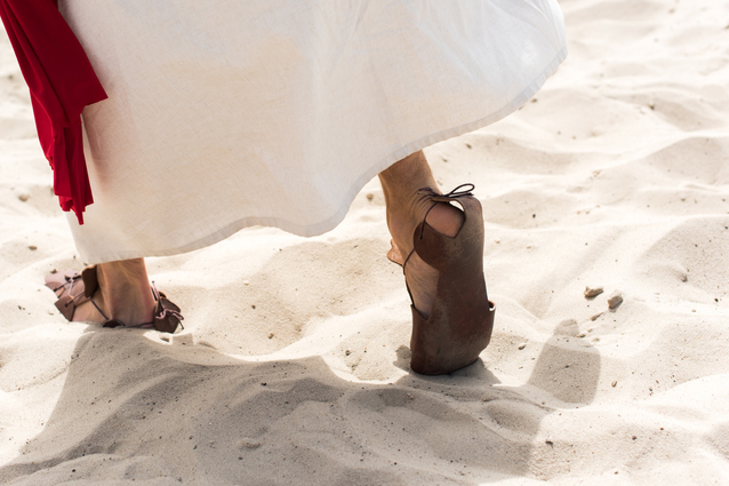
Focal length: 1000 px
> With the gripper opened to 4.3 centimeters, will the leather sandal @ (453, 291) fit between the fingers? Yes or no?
No
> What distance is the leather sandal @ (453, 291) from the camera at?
131.7 centimeters
